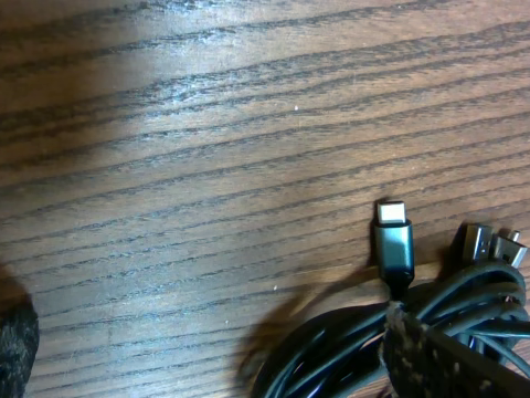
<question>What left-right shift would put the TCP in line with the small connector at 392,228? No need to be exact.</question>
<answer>Right: 0.06 m.</answer>
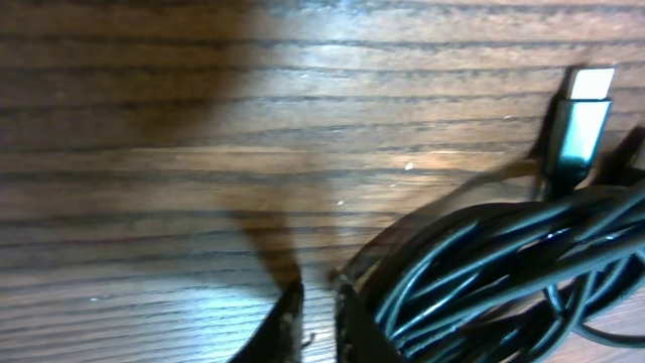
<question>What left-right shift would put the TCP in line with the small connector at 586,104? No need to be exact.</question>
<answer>Right: 0.07 m.</answer>
